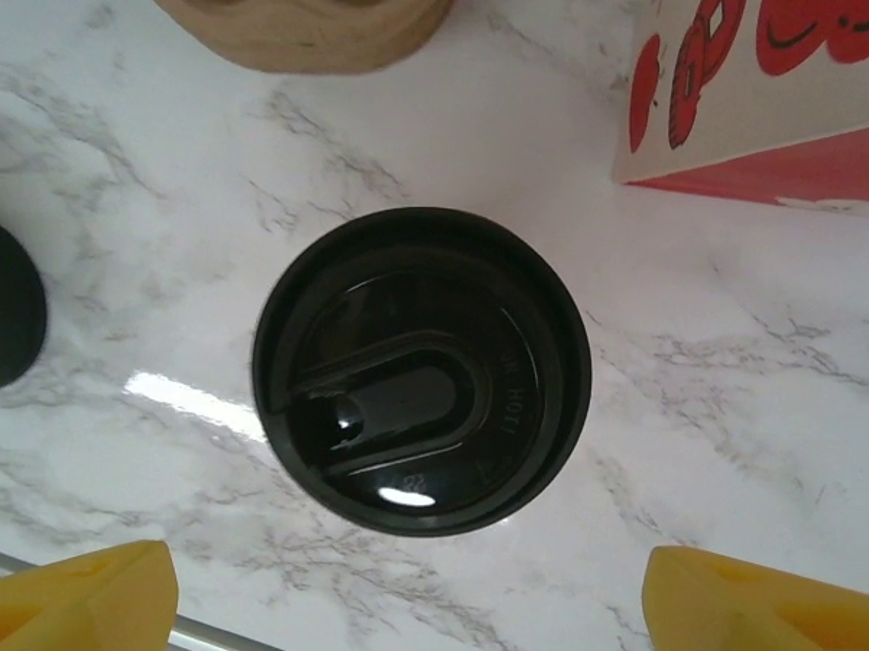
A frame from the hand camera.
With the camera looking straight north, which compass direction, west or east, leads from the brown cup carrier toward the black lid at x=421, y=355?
east
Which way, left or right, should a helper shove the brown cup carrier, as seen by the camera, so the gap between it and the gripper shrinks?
right
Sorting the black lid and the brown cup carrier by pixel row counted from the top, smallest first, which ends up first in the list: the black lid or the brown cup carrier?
the brown cup carrier
